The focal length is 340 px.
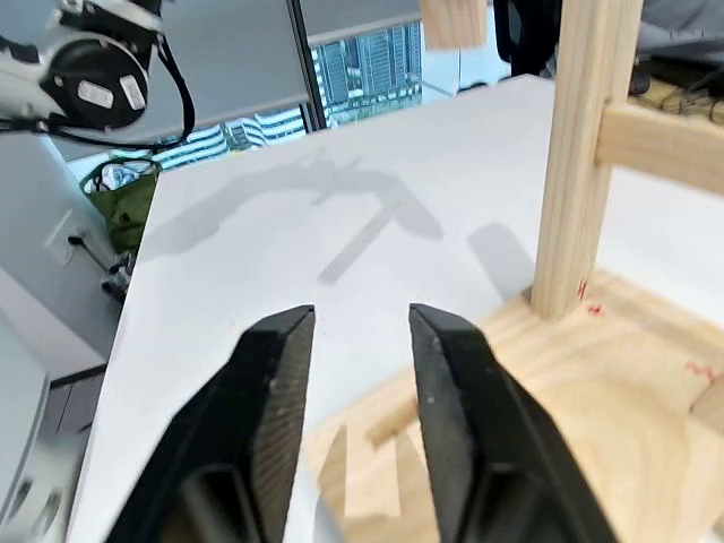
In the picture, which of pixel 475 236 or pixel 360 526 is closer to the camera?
pixel 360 526

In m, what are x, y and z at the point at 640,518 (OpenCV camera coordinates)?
(0.117, 0.096, 0.142)

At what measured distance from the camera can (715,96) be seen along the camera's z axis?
0.465 m

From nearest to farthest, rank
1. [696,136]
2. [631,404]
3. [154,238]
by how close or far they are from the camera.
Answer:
[696,136]
[631,404]
[154,238]

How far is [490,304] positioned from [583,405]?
0.101 meters

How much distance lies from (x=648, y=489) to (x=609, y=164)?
0.150 meters

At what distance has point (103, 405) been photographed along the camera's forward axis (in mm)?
261

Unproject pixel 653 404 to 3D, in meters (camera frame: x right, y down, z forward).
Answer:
(0.148, 0.058, 0.174)

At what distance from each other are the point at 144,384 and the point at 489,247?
311 mm

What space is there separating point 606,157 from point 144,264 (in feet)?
1.418

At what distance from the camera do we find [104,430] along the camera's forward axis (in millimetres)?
246

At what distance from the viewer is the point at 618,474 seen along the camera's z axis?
155mm

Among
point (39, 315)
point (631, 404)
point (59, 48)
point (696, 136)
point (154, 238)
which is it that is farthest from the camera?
point (39, 315)

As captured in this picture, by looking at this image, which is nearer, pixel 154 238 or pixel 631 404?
pixel 631 404

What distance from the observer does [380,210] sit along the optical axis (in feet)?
1.272

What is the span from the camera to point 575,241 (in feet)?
0.625

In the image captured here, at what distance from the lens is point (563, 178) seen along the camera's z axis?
176 millimetres

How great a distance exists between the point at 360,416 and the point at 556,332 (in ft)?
0.428

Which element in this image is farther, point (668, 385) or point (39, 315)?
point (39, 315)

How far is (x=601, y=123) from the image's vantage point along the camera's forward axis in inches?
6.44

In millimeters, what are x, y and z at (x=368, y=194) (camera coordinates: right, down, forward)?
(8, -118, 418)

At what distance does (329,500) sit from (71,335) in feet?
4.273

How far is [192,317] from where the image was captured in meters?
0.313
